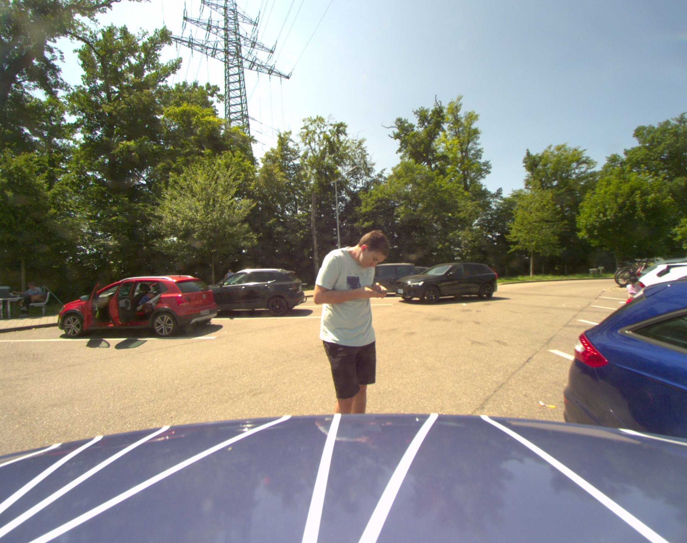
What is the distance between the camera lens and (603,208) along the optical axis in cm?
2536

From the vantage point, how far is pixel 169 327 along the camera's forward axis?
6.68m

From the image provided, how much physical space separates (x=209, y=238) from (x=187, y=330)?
11.0 metres

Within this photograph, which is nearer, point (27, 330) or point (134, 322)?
point (134, 322)

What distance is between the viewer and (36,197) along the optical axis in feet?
39.2

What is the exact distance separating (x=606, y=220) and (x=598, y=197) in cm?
306

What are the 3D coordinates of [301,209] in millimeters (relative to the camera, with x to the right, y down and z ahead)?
(-4316, -6296, 28797)

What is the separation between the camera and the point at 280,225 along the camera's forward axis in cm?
2506

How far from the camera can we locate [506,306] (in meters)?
11.2

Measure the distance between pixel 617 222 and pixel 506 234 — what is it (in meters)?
10.2

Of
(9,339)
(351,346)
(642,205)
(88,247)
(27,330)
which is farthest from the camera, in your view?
(642,205)

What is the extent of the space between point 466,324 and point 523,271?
116 ft

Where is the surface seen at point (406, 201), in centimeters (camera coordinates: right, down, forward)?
(687, -753, 3113)

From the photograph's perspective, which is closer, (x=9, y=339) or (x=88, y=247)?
(x=9, y=339)

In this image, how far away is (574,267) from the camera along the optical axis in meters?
38.3

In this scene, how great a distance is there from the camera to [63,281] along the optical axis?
18420 mm

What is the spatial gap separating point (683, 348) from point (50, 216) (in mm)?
17811

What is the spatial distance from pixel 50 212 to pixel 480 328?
1697cm

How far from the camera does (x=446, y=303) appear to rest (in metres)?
12.4

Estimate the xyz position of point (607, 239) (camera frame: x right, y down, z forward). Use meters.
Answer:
(23.23, -2.86, 25.68)

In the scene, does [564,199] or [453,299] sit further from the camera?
[564,199]

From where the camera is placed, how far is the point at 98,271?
18.9m

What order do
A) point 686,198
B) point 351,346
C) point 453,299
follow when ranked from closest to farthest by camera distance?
1. point 351,346
2. point 453,299
3. point 686,198
